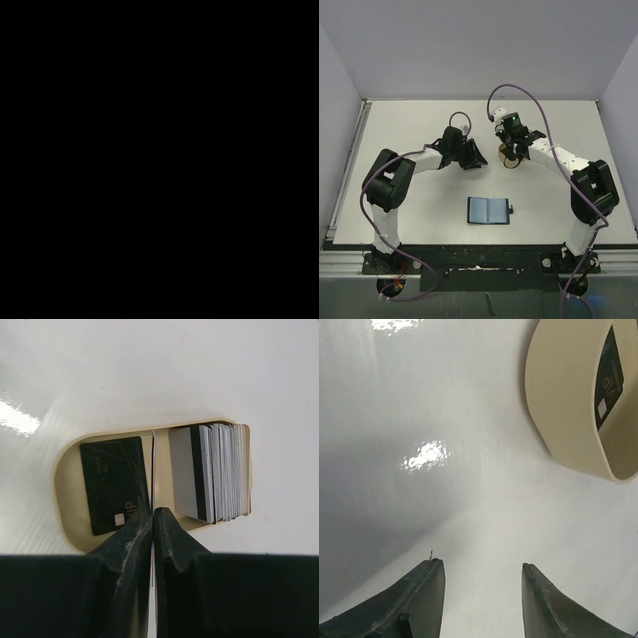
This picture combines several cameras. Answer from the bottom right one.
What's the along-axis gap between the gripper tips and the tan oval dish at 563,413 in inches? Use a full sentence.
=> For the fingertips to be even with the tan oval dish at 563,413, the arm must advance 2.7 in.
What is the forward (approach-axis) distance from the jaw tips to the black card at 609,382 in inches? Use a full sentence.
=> For the fingertips to be even with the black card at 609,382, the arm must advance 5.4 in.
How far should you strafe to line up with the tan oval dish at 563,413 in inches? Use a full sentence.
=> The side-to-side move that centers the gripper on the tan oval dish at 563,413 is 1.5 in to the right.
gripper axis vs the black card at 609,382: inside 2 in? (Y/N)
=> N
